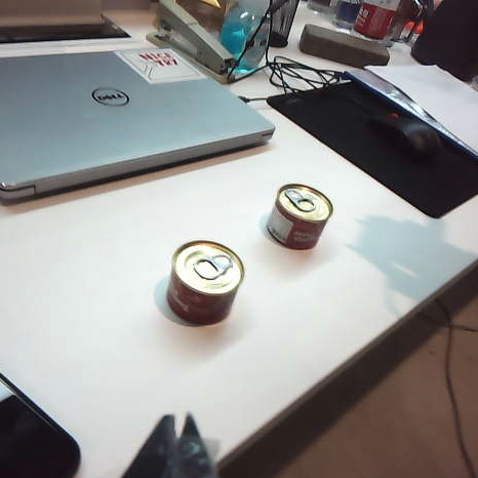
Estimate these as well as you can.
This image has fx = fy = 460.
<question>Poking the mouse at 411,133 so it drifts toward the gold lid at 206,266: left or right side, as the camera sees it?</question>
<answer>Right.</answer>
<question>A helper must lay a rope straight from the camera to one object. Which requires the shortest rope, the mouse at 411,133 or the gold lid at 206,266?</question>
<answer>The gold lid.</answer>
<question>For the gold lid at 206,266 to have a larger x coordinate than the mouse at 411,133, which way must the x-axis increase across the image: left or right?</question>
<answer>Left.</answer>
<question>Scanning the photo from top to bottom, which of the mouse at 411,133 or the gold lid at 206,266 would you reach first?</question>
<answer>The mouse.</answer>
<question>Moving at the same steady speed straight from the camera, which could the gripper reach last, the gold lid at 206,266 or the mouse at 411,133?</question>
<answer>The mouse.</answer>
